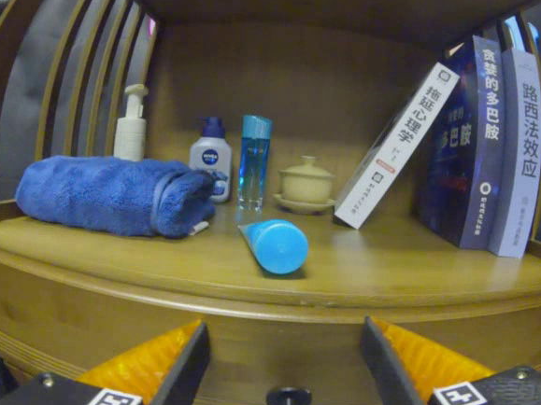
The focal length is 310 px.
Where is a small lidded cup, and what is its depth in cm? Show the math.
Location: (306, 185)
Edges: (281, 184), (333, 186)
Apparent size = √((333 - 281)² + (186 - 184)²) = 52 px
Physical size ≈ 6.7 cm
Depth = focal length × physical size / apparent size = 310 × 6.7 / 52 = 39.9 cm
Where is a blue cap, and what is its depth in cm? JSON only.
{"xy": [213, 128], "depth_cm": 40.5}
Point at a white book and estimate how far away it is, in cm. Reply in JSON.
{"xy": [397, 145], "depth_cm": 30.9}
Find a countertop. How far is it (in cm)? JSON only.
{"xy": [408, 269], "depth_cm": 20.5}
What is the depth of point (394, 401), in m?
0.084
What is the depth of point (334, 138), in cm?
47.6
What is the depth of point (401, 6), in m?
0.323
